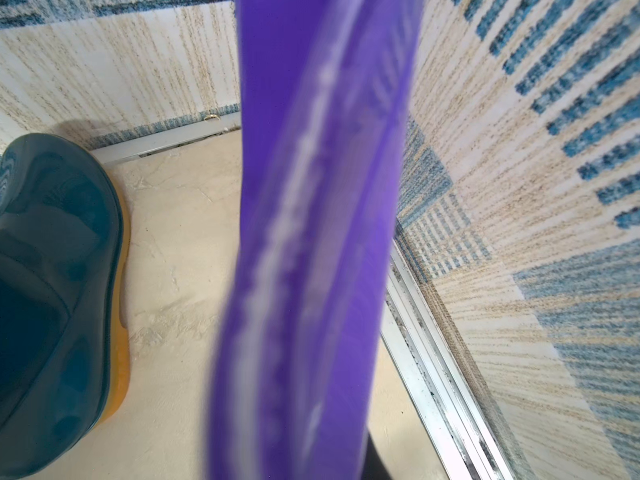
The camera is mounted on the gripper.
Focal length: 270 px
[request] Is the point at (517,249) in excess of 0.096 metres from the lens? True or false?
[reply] True
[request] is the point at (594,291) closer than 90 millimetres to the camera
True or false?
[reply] False
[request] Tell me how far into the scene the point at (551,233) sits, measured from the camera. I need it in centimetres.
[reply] About 17.6 centimetres.
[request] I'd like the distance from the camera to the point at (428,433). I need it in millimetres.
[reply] 265 millimetres, roughly.
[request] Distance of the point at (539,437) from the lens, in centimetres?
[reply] 25.4 centimetres.
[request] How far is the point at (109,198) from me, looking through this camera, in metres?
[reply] About 0.259 metres.
